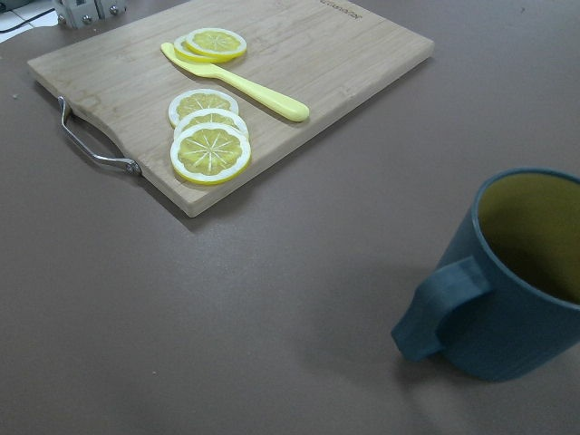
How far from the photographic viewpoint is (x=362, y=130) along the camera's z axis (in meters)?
0.372

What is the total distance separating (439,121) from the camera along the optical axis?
1.267 ft

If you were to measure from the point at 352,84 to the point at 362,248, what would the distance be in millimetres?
171

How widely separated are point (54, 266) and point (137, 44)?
0.241 metres

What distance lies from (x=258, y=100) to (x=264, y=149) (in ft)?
0.182

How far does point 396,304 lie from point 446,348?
43 millimetres

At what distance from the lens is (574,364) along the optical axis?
250 mm

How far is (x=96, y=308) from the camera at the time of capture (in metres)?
0.255

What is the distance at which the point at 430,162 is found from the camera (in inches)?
13.87

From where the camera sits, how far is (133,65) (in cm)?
38.5

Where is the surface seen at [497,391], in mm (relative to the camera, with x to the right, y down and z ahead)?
(117, 97, 238)

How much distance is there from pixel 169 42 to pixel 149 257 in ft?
0.791

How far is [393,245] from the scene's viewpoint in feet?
0.976

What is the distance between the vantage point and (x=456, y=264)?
190mm

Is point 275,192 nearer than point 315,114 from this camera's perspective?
Yes

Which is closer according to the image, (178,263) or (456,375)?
(456,375)

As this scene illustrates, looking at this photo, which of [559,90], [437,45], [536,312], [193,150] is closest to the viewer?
[536,312]

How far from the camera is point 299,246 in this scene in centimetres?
29.2

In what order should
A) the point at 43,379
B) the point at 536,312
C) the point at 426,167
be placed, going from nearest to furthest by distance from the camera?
1. the point at 536,312
2. the point at 43,379
3. the point at 426,167

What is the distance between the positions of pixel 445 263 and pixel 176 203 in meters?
0.185

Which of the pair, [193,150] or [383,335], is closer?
[383,335]

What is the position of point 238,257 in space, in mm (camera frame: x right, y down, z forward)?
(-35, 25, 284)

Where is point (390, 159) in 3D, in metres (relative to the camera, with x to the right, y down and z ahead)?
(0.083, -0.050, 0.351)
